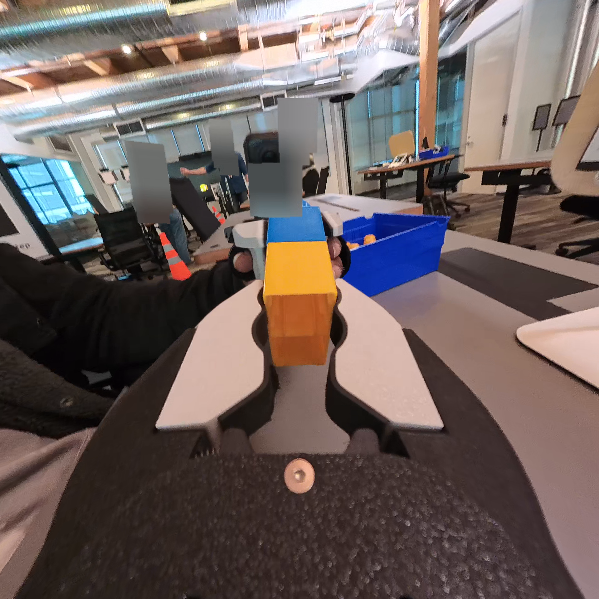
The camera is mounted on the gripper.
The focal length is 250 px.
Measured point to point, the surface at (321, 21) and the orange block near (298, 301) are 223.8 in apart.
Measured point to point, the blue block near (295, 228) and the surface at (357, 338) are 3.2 in apart.
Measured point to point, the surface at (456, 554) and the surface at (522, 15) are 236.6 in apart.
